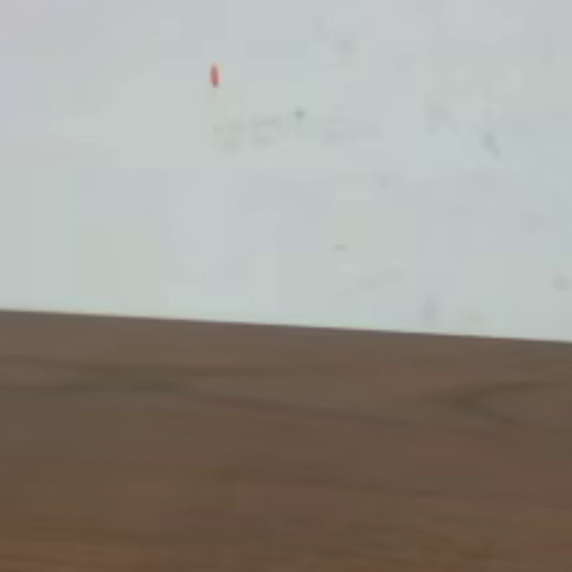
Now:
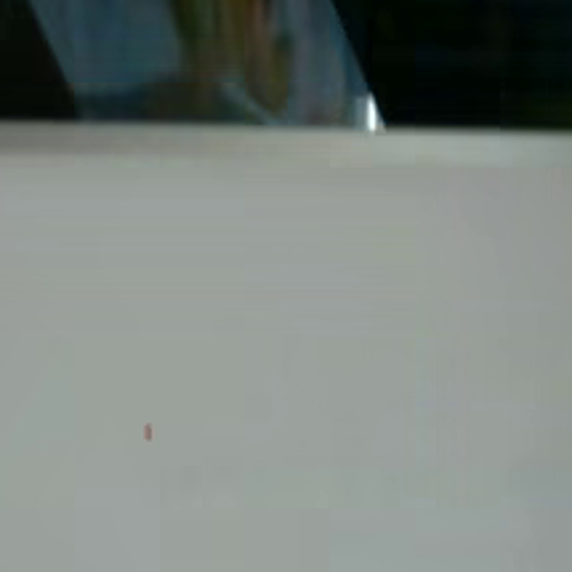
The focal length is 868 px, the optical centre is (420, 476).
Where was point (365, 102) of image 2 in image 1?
out of view
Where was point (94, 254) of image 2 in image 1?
out of view
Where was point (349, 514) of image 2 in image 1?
[437, 177]
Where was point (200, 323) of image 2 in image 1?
out of view
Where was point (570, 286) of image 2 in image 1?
out of view
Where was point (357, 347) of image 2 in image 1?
out of view
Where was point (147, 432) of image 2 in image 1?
[211, 74]
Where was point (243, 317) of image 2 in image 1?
out of view
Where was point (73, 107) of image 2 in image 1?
out of view
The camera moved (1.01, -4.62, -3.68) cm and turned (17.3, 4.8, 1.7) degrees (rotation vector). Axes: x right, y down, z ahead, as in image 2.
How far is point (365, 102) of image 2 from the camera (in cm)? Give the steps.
Match in image 1: out of view, so can't triangulate
Estimated depth ~ 58.6 cm
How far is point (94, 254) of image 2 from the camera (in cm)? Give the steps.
Match in image 1: out of view, so can't triangulate
Estimated depth ~ 58.5 cm
